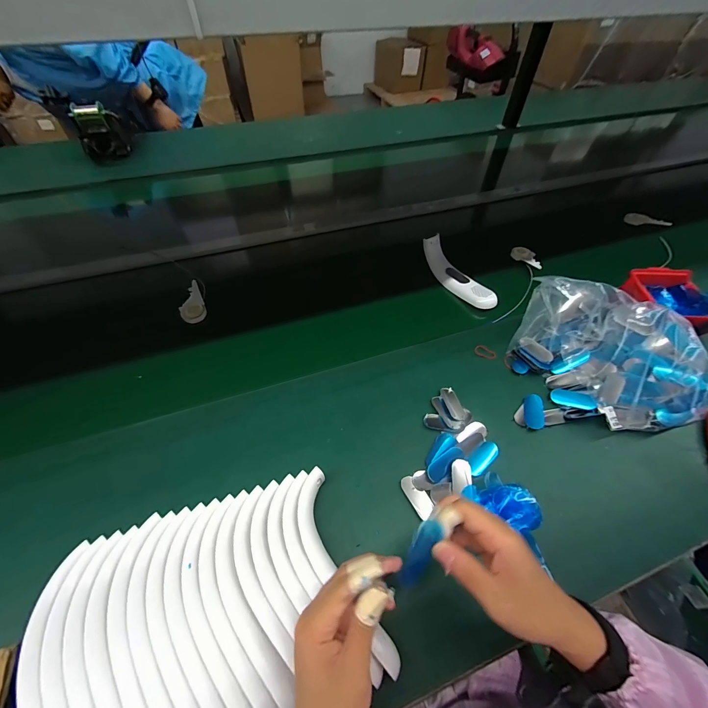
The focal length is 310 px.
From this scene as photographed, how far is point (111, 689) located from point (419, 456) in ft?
1.201

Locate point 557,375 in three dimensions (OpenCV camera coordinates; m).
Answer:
(0.321, 0.035, 0.497)

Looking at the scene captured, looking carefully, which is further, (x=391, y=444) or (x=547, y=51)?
(x=547, y=51)

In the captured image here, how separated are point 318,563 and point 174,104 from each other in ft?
5.871

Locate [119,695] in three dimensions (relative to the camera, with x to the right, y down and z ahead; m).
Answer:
(-0.194, 0.282, 0.259)

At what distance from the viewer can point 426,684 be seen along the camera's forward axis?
409 mm

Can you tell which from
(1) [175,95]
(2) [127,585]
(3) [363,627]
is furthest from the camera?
(1) [175,95]

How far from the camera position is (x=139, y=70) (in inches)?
46.36

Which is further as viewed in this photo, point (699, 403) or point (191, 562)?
point (699, 403)

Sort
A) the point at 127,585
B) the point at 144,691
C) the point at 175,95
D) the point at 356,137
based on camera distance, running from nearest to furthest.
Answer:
1. the point at 144,691
2. the point at 127,585
3. the point at 175,95
4. the point at 356,137

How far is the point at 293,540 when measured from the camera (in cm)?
33.0

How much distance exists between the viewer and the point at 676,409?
1.449 feet

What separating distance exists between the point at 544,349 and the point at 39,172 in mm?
2157

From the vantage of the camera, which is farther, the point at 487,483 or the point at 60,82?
the point at 60,82

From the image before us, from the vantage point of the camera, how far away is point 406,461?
0.431m

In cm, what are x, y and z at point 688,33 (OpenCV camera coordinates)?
(174.7, -167.3, 164.1)

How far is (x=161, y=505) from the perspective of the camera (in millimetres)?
367

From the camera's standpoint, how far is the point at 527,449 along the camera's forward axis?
44.7cm

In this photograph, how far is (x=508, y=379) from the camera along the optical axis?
1.683 feet

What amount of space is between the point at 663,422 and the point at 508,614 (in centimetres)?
38.7

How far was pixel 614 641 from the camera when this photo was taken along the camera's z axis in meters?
0.247

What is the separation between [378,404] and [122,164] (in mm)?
1139

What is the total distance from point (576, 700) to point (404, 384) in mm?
351
